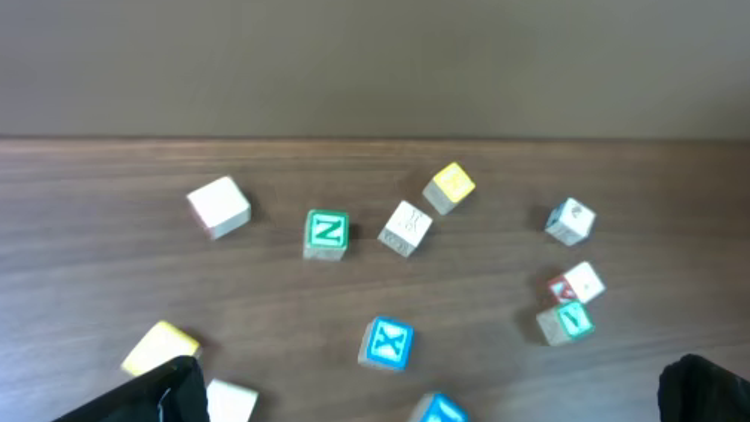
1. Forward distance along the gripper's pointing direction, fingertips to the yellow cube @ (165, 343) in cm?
Roughly 16.2cm ahead of the tips.
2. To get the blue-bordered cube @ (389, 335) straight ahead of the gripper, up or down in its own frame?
Move the gripper down.
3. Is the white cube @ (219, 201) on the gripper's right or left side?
That's left.
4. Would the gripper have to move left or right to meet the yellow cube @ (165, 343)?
Left, I think.
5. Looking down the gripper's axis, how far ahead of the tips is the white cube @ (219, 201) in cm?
24.5cm in the pointing direction.
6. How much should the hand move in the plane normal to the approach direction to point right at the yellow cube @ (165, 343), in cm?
Shift 17.3cm left and 13.5cm down.
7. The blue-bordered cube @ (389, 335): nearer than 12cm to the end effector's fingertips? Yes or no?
No
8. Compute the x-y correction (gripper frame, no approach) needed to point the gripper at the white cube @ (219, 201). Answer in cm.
You'd move 16.1cm left and 7.5cm down.
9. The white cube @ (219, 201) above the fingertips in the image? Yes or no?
Yes.
